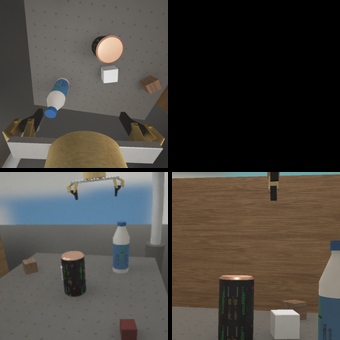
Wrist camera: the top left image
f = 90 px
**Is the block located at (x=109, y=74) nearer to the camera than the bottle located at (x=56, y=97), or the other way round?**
The bottle sits closer.

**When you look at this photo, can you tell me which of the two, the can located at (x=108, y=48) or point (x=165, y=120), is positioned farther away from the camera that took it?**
Point (x=165, y=120) is deeper.

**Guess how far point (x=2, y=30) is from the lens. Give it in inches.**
Maybe 34.1 in.

